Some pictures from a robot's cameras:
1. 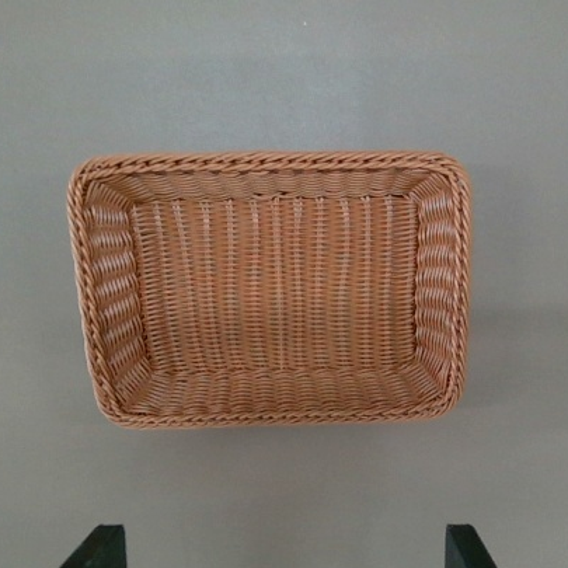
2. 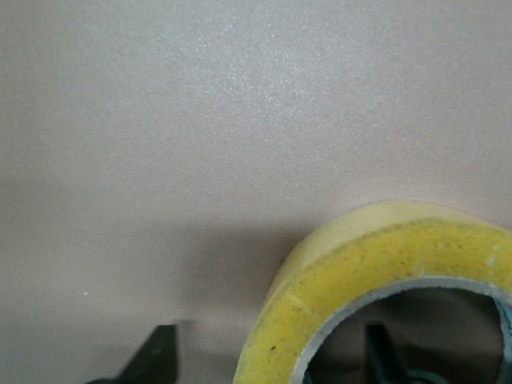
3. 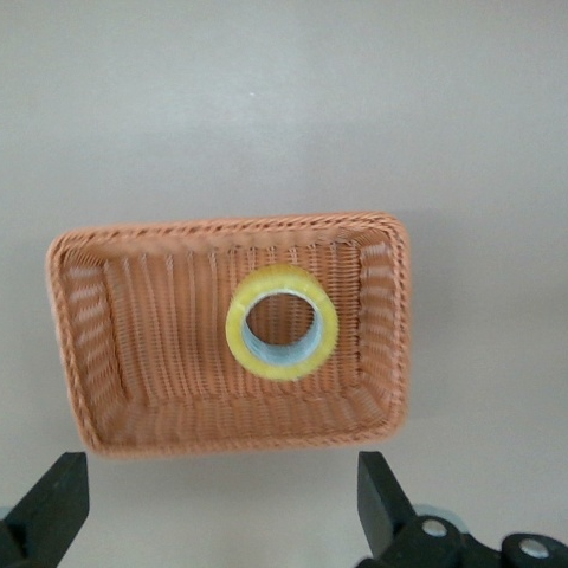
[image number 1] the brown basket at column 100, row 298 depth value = 47.6 centimetres
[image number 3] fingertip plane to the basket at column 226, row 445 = 30.3 centimetres
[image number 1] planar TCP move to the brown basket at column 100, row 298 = left 18.5 centimetres, then up 6.4 centimetres
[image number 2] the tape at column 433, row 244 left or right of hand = right
